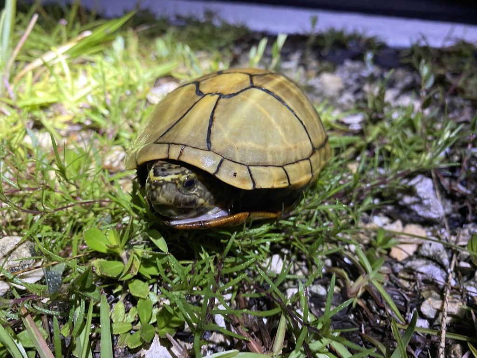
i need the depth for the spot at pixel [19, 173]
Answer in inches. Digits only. 7.9
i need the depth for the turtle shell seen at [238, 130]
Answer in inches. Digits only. 6.9
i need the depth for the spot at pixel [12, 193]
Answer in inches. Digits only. 7.4
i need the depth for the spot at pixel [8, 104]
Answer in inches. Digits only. 9.9
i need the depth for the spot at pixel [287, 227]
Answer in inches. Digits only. 7.7
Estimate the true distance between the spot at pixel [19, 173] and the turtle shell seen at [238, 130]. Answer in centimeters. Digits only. 12.0
